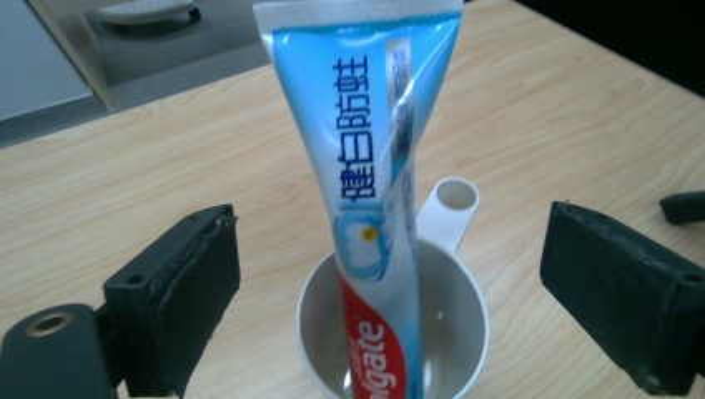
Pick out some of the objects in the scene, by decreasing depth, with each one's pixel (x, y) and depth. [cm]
1. white cup: [454, 315]; 16.4 cm
2. black plastic part: [637, 298]; 8.0 cm
3. black plastic part: [167, 303]; 7.5 cm
4. black plastic part: [55, 353]; 6.1 cm

